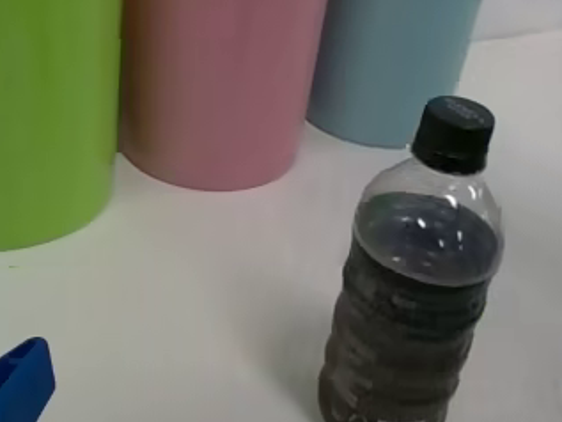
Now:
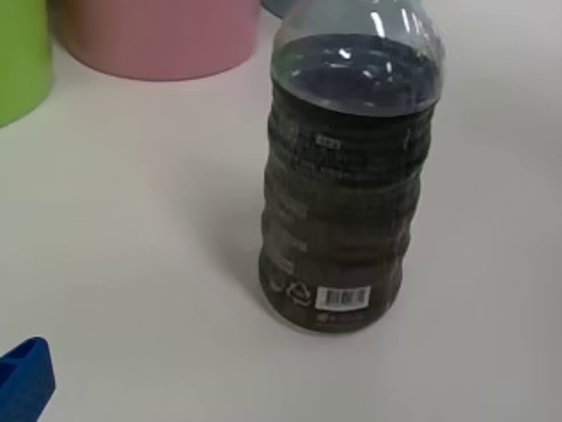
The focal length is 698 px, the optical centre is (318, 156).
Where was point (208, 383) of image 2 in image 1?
out of view
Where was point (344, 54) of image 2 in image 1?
[421, 223]
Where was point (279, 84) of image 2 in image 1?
[361, 246]
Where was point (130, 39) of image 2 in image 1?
[190, 153]
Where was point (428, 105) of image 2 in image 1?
[492, 273]
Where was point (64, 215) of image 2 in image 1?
[135, 328]
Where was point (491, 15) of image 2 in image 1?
[513, 130]
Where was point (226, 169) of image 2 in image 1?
[278, 286]
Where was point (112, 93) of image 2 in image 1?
[170, 201]
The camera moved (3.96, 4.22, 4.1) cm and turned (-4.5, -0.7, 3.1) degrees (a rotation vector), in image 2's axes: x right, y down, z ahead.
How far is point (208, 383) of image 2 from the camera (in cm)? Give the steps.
Same point in image 1: out of view, so can't triangulate
Estimated depth ≈ 29.1 cm
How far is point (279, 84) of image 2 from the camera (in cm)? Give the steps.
Same point in image 1: (361, 246)
Lens distortion: small
With the camera's turn undone = (361, 246) rotated by (4.5, 0.7, -3.1) degrees = (373, 188)
Parallax in y = 188 − 84 = 104 px
Pixels from centre = 188 − 156 = 32 px
Depth = (focal length × move down − pixels from centre × move ahead) ÷ parallax = (698 × 4.22 − 32 × 4.1) ÷ 104 = (2945.56 − 131.2) ÷ 104 = 2814.36 ÷ 104 = 27.1 cm
